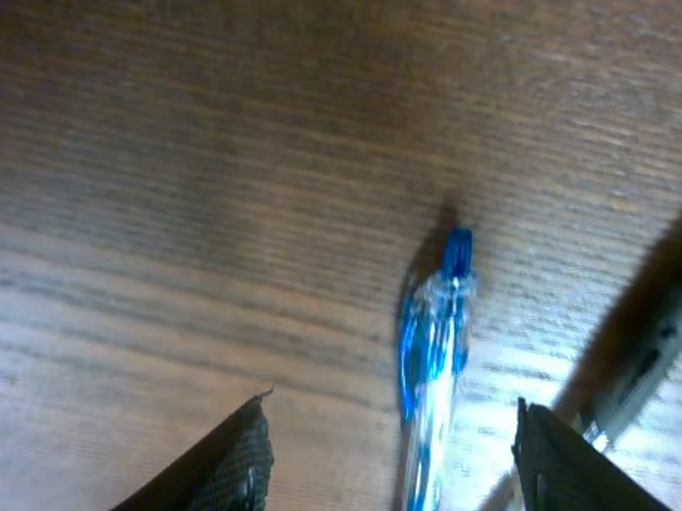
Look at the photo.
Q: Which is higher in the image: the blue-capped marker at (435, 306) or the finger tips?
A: the blue-capped marker at (435, 306)
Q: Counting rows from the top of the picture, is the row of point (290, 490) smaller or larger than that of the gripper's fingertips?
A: larger
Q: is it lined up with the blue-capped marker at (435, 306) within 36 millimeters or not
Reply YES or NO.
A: YES
